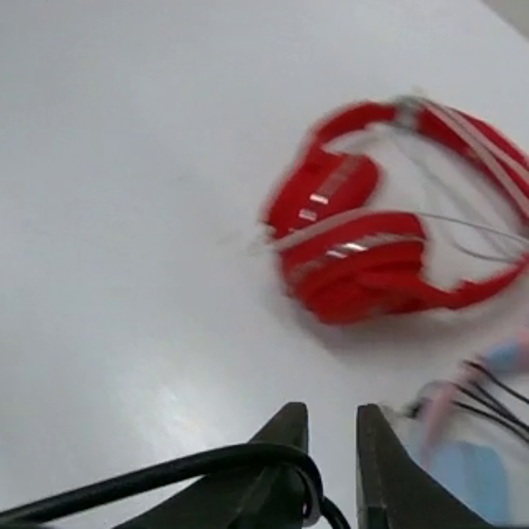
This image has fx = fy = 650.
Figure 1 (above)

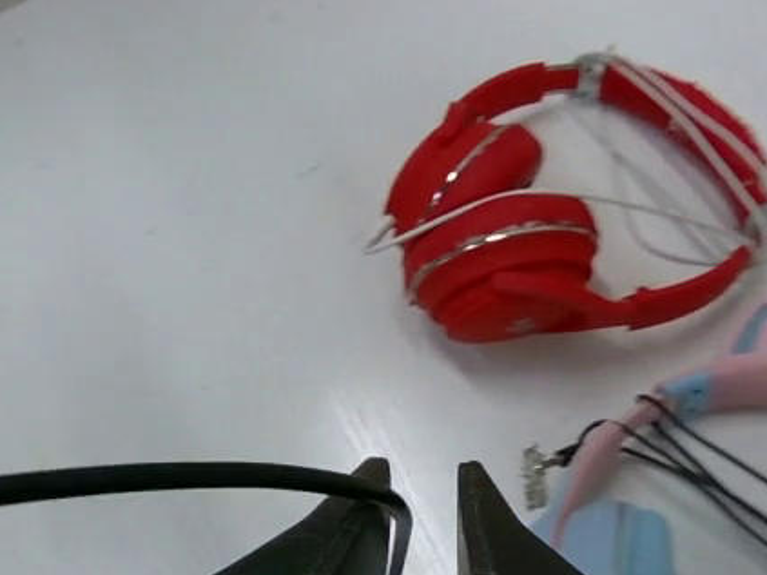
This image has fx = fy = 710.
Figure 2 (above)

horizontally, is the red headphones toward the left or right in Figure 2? right
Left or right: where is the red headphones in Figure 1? right
